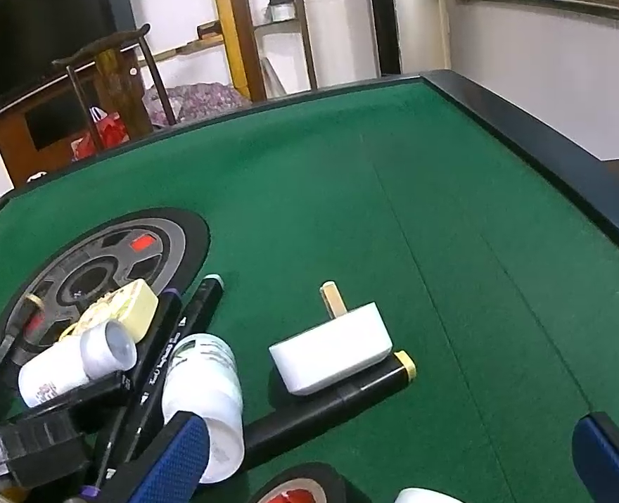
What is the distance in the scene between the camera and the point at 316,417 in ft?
0.581

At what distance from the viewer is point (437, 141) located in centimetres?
41.8

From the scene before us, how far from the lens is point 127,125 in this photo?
1516 millimetres

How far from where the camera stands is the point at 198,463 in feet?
0.342

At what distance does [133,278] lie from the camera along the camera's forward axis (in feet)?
1.073

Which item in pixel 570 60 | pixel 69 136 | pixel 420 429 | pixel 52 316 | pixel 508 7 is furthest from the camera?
pixel 69 136

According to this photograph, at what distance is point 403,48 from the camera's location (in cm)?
175.8

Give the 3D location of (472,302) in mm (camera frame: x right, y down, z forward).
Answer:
(88, 27, 221)

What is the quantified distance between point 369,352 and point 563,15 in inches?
57.80

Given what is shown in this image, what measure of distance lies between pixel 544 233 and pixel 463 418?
6.11 inches

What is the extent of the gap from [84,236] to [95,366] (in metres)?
0.280

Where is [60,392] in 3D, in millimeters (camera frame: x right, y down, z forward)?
(-140, 72, 200)

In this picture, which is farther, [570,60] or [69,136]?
[69,136]

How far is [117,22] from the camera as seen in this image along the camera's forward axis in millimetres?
1829

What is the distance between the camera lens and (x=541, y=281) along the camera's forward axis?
221 millimetres

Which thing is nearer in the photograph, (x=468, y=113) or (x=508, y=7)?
(x=468, y=113)

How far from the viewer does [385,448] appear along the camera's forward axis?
0.164 meters

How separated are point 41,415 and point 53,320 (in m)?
0.154

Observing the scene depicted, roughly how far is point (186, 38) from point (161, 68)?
0.689 ft

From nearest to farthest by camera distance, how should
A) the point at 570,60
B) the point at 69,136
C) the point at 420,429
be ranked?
the point at 420,429
the point at 570,60
the point at 69,136

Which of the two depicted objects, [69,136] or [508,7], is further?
[69,136]

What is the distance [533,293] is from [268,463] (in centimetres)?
16.5

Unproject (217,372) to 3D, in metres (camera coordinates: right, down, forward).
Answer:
(-0.038, 0.048, 0.167)
